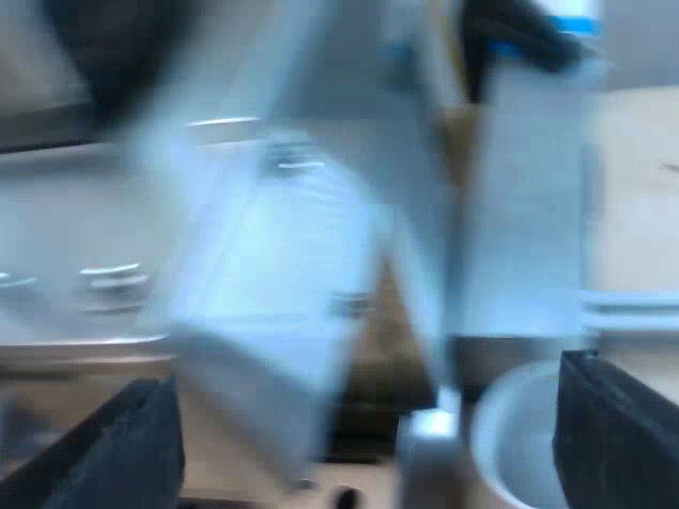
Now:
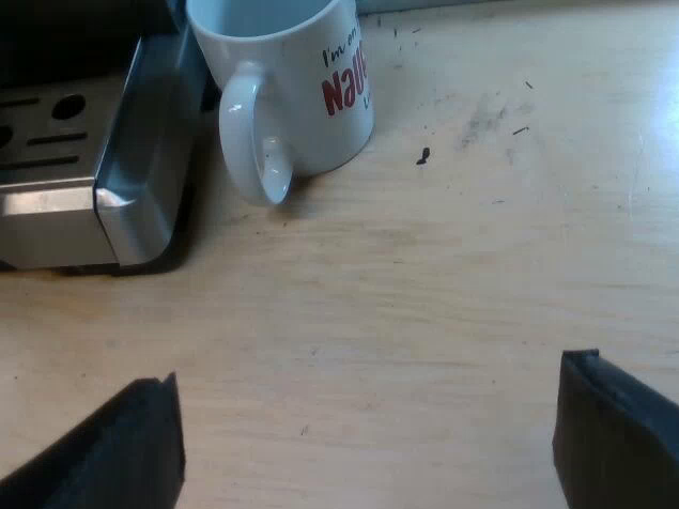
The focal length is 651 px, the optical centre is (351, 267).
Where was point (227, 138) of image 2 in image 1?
out of view
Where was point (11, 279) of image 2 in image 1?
out of view
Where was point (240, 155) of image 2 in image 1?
out of view
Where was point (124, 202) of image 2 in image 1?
out of view
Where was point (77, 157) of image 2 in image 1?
out of view
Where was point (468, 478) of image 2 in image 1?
out of view
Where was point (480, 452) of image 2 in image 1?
out of view
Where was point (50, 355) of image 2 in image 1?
out of view
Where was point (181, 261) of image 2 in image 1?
out of view
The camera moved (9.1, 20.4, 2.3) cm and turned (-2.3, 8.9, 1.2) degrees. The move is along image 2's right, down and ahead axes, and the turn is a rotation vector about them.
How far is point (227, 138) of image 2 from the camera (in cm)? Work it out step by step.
In image 1: out of view, so can't triangulate
Depth ≈ 29.5 cm
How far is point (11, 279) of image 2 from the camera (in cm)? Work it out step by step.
In image 1: out of view, so can't triangulate
Depth ≈ 36.4 cm
